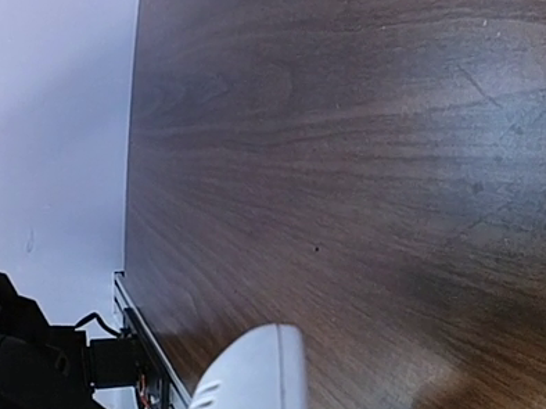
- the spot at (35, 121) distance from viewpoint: 62.1 centimetres
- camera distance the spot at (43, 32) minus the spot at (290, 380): 54.1 centimetres
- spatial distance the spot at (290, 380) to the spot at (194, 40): 37.8 centimetres
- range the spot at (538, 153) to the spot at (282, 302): 17.0 centimetres
